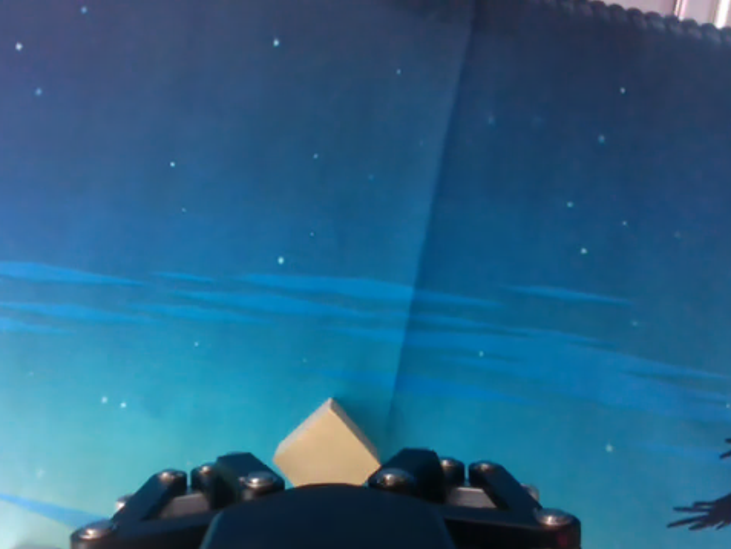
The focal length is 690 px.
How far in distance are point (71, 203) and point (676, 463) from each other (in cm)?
27.5

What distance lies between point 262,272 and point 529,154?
0.124 meters

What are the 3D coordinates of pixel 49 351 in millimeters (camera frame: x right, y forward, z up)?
(-132, 286, -32)

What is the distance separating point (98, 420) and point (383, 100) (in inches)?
7.09

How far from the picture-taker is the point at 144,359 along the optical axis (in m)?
0.287

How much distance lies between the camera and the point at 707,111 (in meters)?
0.300

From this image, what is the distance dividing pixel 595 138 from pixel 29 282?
24.6 centimetres

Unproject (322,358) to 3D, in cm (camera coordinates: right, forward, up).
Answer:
(-1.8, 29.0, -3.5)

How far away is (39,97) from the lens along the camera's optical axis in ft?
0.944

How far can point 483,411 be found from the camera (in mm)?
293

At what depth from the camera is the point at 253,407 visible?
0.289 meters

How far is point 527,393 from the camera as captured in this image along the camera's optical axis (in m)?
0.294

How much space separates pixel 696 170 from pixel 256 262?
7.47 inches

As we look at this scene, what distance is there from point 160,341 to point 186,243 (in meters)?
0.043

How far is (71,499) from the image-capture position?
0.285 metres

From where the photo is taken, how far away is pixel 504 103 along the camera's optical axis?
0.297 m

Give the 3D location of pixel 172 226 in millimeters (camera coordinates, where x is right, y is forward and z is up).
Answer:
(-81, 289, 20)

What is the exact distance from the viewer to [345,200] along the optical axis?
0.293m
